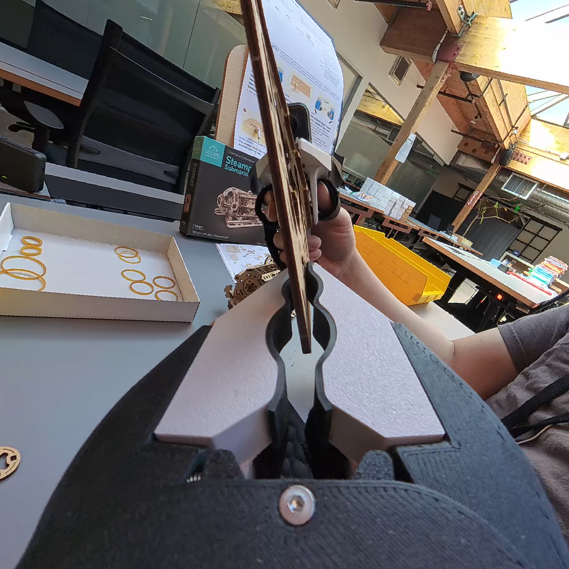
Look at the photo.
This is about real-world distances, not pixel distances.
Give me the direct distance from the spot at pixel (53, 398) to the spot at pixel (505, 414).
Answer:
42.0 cm
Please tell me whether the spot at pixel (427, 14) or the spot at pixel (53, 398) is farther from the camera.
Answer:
The spot at pixel (427, 14)
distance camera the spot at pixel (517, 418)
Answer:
28.1 cm
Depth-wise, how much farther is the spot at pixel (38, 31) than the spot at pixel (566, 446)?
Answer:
178.2 cm
